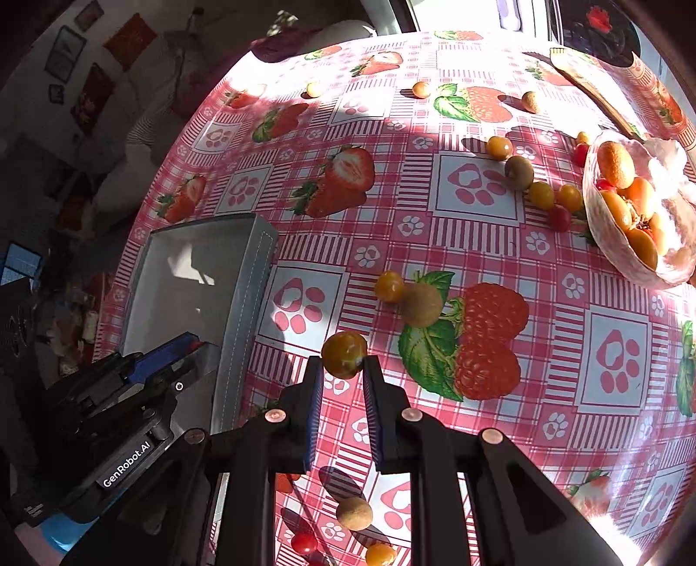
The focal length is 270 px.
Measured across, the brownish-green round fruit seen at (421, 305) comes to 1.0 inches.
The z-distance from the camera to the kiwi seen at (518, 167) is 5.9 inches.
